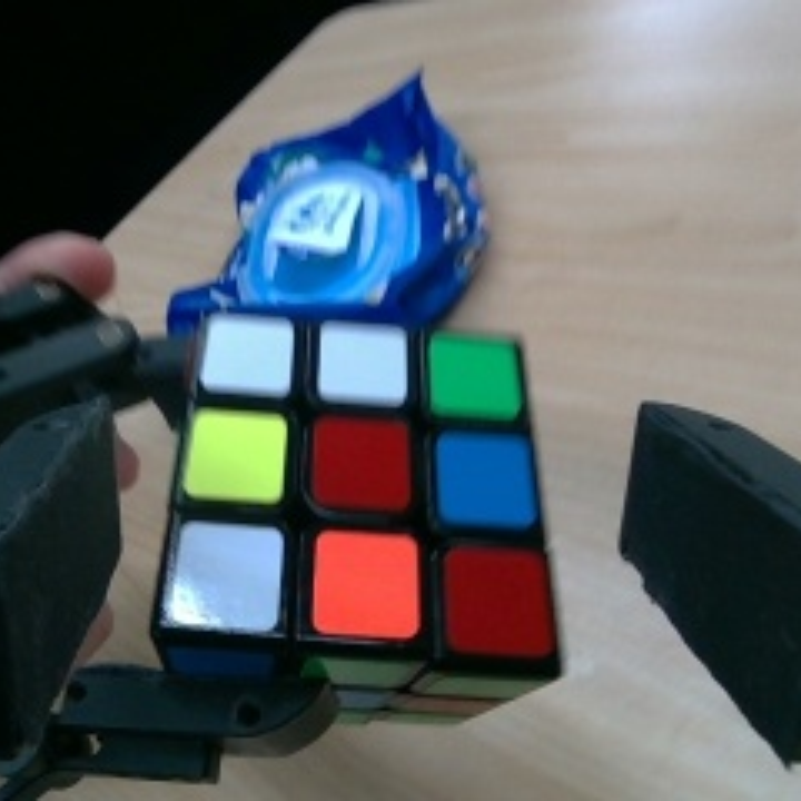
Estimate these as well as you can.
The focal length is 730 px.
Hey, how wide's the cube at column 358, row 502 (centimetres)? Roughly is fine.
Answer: 6 centimetres
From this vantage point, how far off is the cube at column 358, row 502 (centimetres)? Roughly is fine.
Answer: 11 centimetres
